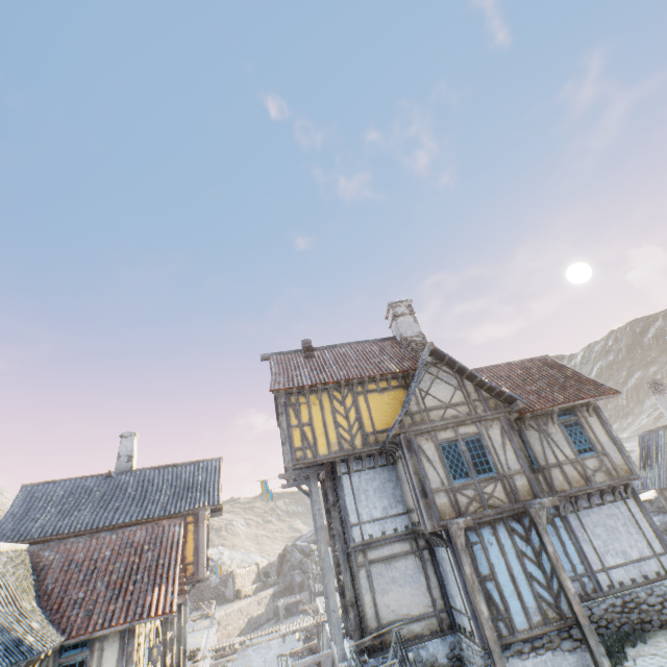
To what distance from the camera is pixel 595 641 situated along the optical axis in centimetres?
880

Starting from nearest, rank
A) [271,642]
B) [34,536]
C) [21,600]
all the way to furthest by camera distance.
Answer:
[21,600] < [34,536] < [271,642]

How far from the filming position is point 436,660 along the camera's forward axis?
34.0 feet

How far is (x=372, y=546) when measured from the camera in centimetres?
1194

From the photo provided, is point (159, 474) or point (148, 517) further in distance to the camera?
point (159, 474)

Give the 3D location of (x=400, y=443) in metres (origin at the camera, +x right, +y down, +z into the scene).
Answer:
(2.41, 3.95, 11.97)

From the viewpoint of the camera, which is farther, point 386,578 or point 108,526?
point 108,526

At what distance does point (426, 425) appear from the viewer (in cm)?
1203

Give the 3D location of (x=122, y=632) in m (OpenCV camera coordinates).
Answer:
(-6.89, 9.74, 10.88)

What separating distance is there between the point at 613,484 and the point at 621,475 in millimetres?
453

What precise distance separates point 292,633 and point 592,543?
17.3 meters

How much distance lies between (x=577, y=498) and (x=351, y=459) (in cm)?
833

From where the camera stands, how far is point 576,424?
13289 millimetres

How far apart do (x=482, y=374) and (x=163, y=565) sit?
51.5ft

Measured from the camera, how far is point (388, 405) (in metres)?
14.2

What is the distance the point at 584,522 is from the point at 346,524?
8580 millimetres

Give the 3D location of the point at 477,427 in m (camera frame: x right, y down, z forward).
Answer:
(5.21, 3.40, 12.03)

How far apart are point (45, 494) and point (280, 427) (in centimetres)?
1452

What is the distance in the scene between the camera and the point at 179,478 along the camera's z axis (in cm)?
1947

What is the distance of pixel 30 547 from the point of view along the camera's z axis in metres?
12.9

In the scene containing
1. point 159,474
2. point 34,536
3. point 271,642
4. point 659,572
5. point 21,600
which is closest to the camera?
point 21,600

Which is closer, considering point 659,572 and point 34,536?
point 659,572

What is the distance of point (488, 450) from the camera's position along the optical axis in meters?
11.6
